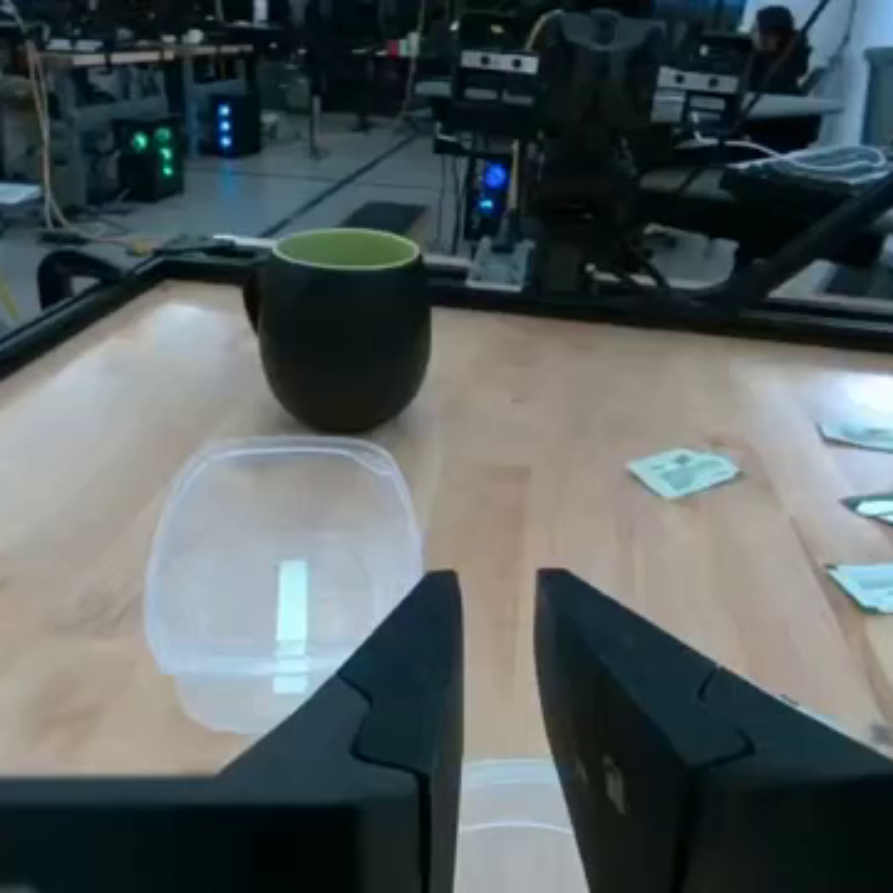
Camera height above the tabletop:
8.8 inches
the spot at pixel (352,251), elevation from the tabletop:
3.8 inches
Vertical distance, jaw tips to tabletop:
6.1 inches
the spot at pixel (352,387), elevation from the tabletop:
1.4 inches
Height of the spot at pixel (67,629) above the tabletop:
0.0 inches
